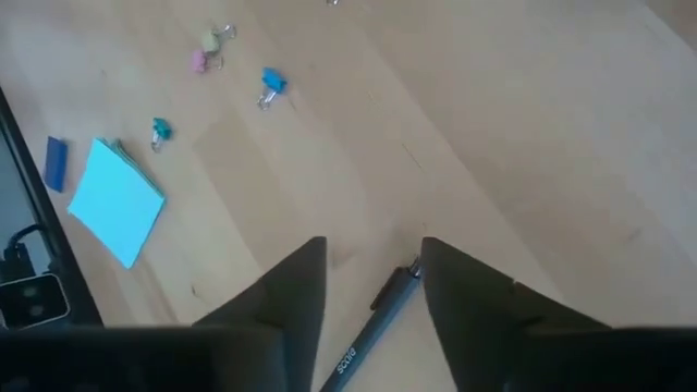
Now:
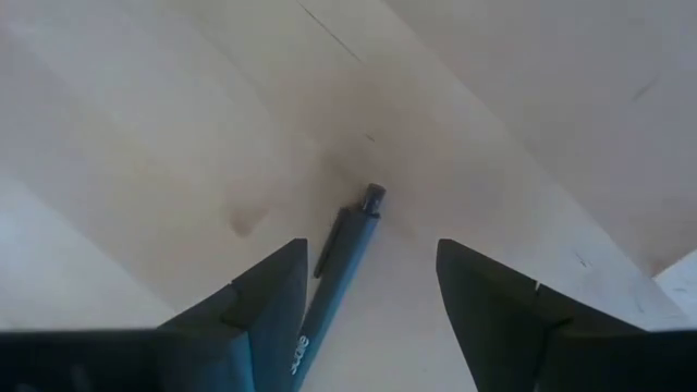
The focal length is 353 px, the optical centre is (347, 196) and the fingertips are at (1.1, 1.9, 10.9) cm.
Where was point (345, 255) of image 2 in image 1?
[392, 299]
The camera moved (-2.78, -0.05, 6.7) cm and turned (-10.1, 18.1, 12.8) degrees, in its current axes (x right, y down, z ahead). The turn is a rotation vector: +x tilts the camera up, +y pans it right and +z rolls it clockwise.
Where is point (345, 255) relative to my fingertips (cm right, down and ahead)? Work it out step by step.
In image 1: (392, 299)
Lens distortion: small
Corrected for the turn = (392, 299) rotated by (10.1, -18.1, -12.8) degrees = (295, 235)
Shift in x = 295 − 345 = -50 px
Pixels from centre = 295 − 347 = -52 px
Depth = (focal length × move right − pixels from centre × move ahead) / shift = (353 × (-2.78) − (-52) × 6.7) / (-50) = (-981.34 − (-348.4)) / (-50) = -632.94 / (-50) = 12.7 cm
Right of the camera = (x − centre x) × depth / focal length = (345 − 347) × 12.7 / 353 = -0.1 cm
Down from the camera = (y − centre y) × depth / focal length = (255 − 196) × 12.7 / 353 = 2.1 cm
Offset = (right, down, depth) − fingertips = (-0.1, 2.1, 12.7) − (1.1, 1.9, 10.9) = (-1.2, 0.2, 1.8) cm
If I closed now, would that point be between the fingertips? no
